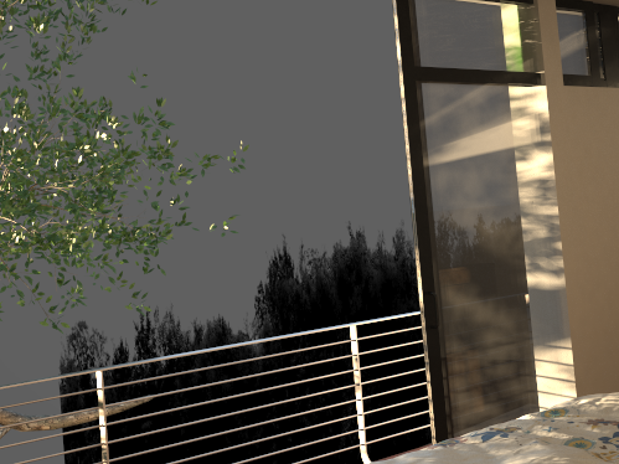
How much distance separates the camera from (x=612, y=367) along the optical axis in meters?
6.00

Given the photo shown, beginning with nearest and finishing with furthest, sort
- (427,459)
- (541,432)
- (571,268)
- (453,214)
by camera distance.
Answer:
(427,459) < (541,432) < (453,214) < (571,268)

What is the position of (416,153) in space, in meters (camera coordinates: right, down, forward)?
(0.49, -0.37, 5.06)

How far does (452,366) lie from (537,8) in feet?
6.50

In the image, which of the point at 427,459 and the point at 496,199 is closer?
the point at 427,459

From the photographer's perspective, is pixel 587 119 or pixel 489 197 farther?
pixel 587 119

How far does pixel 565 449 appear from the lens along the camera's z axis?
339cm

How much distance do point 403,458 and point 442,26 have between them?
7.99 feet

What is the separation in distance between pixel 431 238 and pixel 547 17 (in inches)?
60.4

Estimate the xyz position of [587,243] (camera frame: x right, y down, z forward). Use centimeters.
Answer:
(150, 6, 592)

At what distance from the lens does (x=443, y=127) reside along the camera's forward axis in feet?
17.1

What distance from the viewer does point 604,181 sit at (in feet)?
19.9

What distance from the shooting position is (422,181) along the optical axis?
16.7 feet

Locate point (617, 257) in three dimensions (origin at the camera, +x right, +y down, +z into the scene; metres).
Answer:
(1.71, 0.14, 6.11)

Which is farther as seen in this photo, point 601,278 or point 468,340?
point 601,278

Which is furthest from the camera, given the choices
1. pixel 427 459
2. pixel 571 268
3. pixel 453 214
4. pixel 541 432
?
pixel 571 268

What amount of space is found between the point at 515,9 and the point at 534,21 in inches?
6.4

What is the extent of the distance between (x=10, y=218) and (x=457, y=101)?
397 cm

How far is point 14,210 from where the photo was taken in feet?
24.2

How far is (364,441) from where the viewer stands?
20.4 feet

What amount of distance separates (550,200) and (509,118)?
519 millimetres

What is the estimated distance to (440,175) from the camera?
5.18 m

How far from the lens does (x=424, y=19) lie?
203 inches
